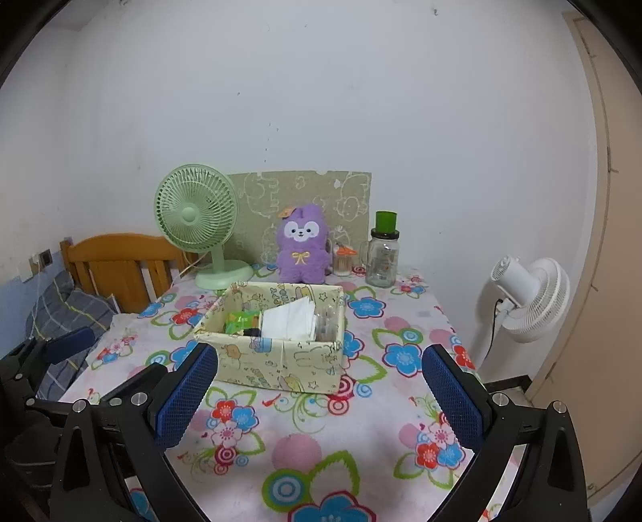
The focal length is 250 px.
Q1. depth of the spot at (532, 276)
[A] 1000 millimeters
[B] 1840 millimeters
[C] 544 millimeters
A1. C

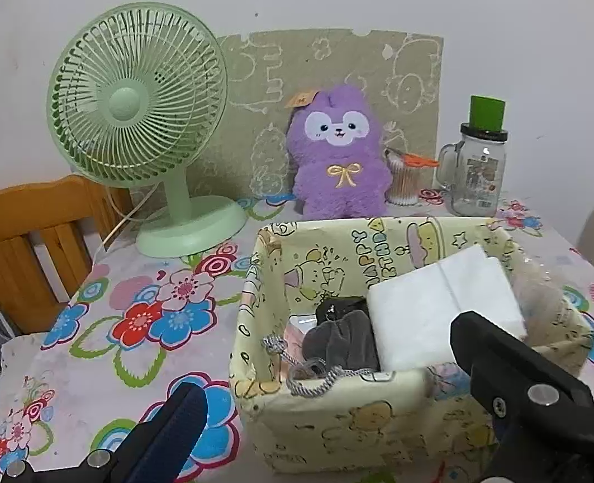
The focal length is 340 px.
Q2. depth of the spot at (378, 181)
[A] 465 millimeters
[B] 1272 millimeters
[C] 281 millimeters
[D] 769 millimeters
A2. A

